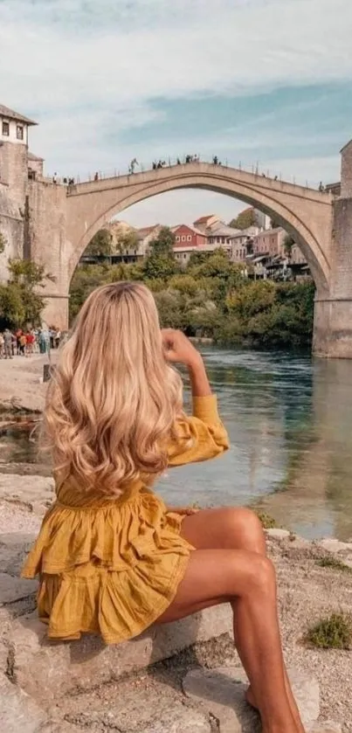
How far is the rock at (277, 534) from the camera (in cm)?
545.9
